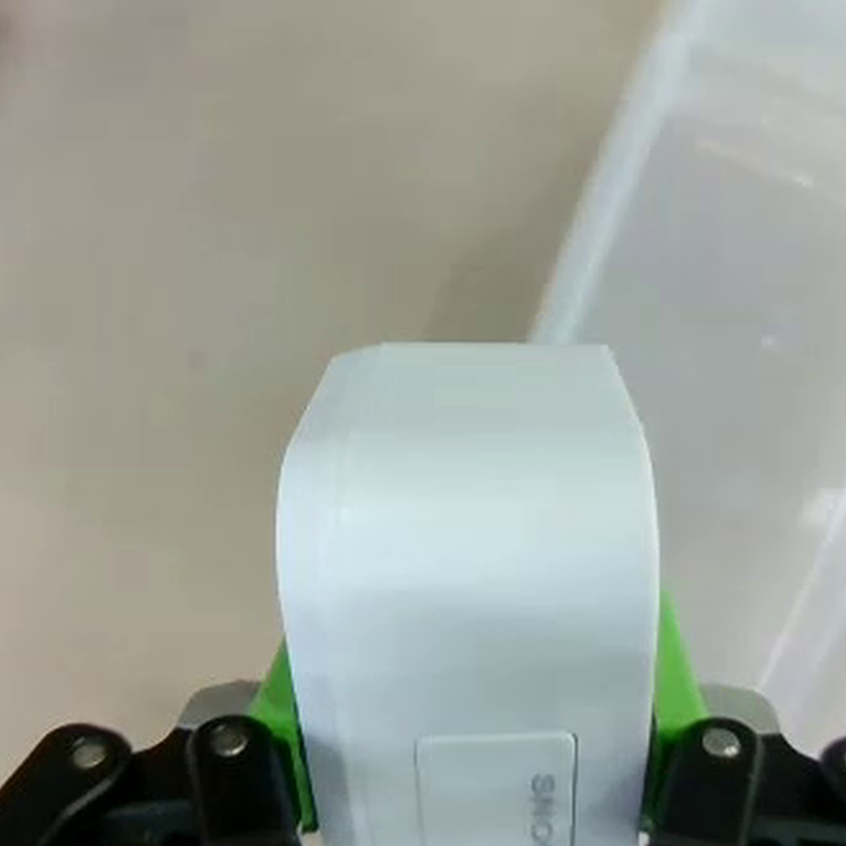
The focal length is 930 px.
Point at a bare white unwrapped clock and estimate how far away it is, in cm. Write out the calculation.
Location: (474, 578)
Edges: (287, 642), (655, 642)
Size in the image = 655 - 287 = 368 px
Physical size ≈ 4.3 cm
Depth = focal length · physical size / size in the image = 930 · 4.3 / 368 = 10.9 cm
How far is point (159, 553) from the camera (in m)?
0.328
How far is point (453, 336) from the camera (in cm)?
32.5
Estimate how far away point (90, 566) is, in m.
0.326
